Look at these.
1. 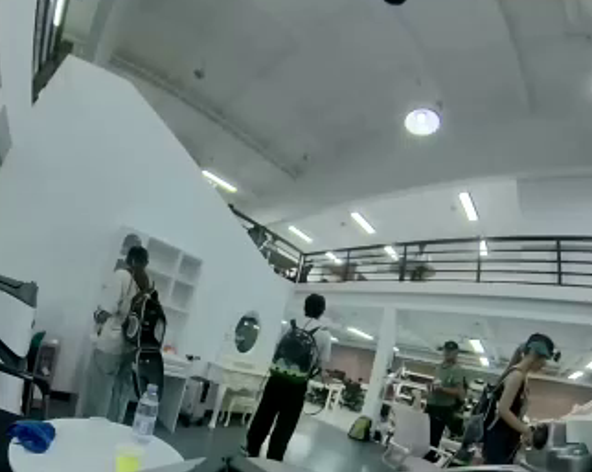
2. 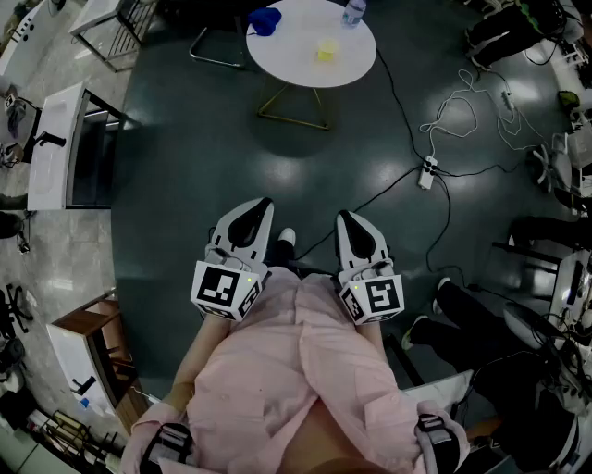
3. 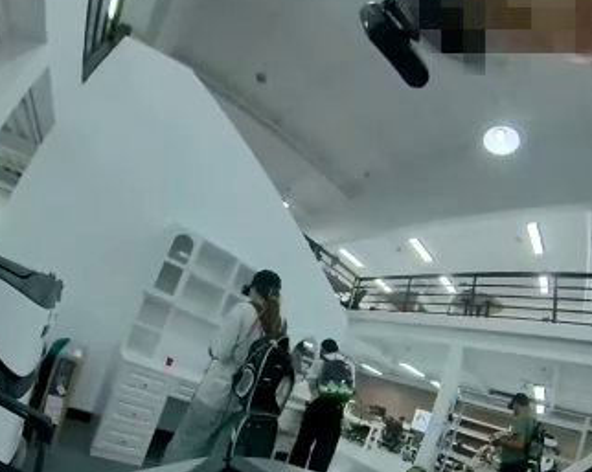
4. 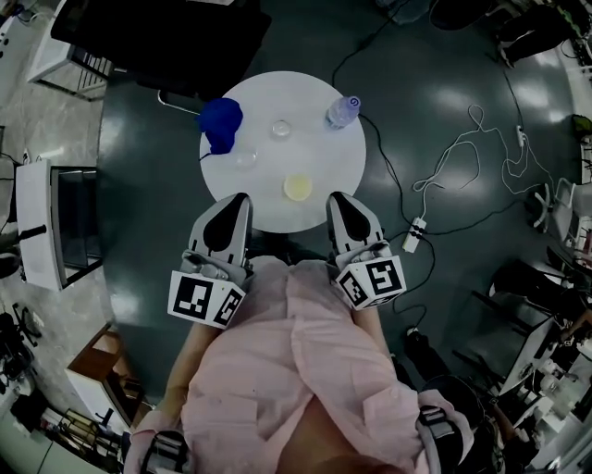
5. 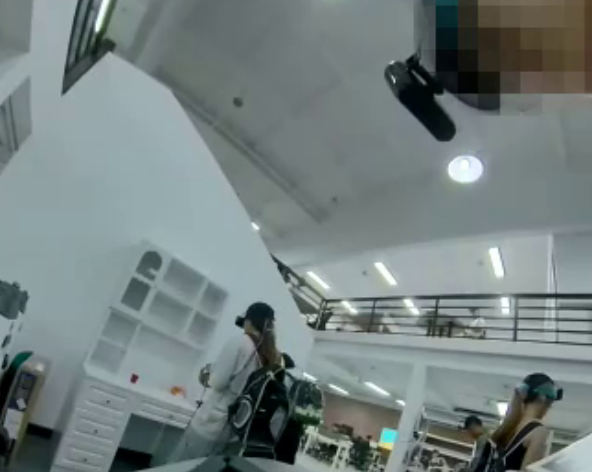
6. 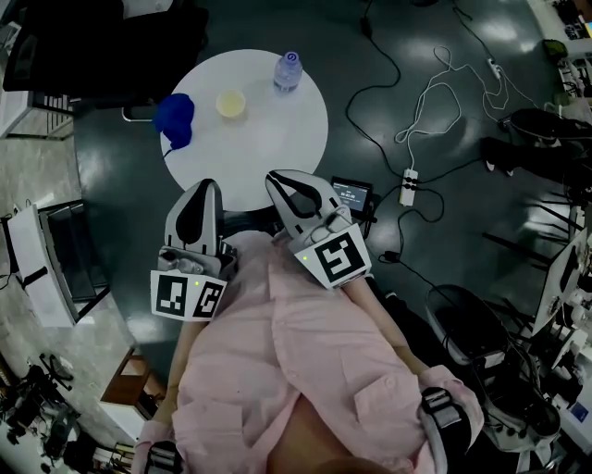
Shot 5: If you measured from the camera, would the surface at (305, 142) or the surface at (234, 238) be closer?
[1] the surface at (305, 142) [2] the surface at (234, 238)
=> [2]
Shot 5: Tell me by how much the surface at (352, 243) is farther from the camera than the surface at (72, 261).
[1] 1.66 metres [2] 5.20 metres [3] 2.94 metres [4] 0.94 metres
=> [2]
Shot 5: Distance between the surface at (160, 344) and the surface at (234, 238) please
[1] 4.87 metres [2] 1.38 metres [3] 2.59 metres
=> [2]
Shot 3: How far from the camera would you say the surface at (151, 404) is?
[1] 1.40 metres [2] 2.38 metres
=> [1]
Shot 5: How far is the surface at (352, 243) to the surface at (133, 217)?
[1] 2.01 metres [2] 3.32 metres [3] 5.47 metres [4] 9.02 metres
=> [3]
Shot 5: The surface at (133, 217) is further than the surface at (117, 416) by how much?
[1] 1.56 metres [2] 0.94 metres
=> [2]
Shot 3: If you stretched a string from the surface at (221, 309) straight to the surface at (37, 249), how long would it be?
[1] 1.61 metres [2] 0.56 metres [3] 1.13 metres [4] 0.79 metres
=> [1]
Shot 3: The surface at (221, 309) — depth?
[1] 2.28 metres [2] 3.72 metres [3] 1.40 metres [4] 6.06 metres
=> [1]
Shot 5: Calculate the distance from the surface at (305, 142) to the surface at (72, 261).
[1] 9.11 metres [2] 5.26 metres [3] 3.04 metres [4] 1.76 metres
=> [2]
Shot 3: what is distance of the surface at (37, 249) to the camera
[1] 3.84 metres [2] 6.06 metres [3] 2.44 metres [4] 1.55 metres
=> [4]
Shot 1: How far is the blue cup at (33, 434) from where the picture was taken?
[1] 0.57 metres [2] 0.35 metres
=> [2]
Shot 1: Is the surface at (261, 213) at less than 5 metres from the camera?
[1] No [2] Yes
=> [1]
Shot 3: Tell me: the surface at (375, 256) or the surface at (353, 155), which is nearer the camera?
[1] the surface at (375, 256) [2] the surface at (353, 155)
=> [2]
